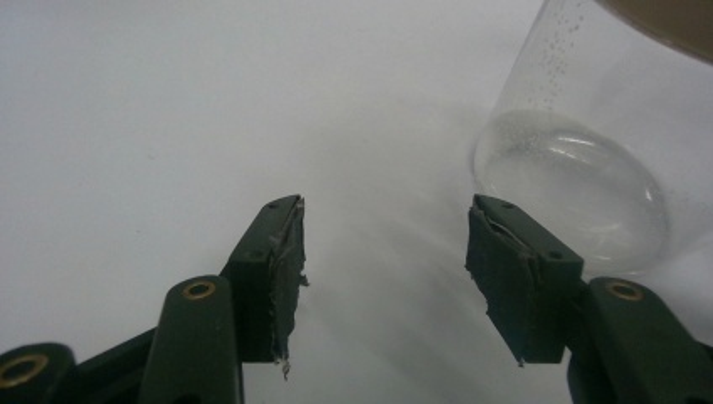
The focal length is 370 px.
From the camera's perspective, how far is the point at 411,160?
15.2cm

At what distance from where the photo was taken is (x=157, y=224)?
0.128m

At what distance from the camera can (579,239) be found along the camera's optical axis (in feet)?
0.442

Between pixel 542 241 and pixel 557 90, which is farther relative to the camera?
pixel 557 90

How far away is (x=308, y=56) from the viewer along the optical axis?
188mm

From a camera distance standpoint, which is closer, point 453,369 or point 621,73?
point 621,73

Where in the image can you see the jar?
[580, 184]

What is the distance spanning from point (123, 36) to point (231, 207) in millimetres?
128

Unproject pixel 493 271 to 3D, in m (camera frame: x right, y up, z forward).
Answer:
(0.031, -0.016, 0.082)

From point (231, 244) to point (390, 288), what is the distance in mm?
56

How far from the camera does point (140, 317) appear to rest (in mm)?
111

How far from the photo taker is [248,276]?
0.221 ft

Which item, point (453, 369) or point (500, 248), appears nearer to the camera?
point (500, 248)

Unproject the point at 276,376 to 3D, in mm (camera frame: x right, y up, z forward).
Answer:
(-22, -49, 104)

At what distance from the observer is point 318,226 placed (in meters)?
0.132

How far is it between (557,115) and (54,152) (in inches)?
7.13

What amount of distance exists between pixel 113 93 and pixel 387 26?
0.479 feet

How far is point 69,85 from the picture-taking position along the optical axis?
0.165 m
